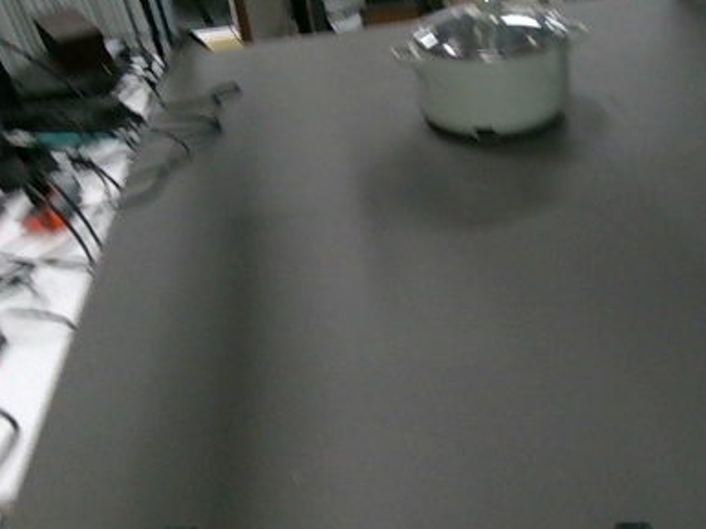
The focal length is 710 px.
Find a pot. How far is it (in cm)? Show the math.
Position in the image: (491, 57)
Opposite edges: (410, 40), (568, 92)
Span in pixels = √((568 − 410)² + (92 − 40)²) = 166 px
True span ≈ 25.5 cm
Distance = focal length × true span / span in pixels = 710 × 25.5 / 166 = 109.1 cm
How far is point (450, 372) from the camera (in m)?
0.707
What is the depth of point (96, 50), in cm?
135.1
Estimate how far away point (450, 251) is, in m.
0.870
